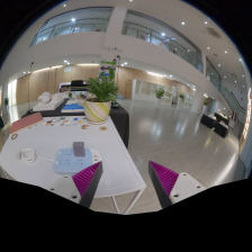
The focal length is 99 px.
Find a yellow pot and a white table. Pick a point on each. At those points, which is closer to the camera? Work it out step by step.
Yellow pot: pixel (99, 104), depth: about 52.9 cm
White table: pixel (45, 152), depth: about 29.5 cm
Depths: 29.5 < 52.9
Closer: white table
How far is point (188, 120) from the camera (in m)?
3.91
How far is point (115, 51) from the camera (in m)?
2.86
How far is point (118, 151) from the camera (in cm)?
40.9
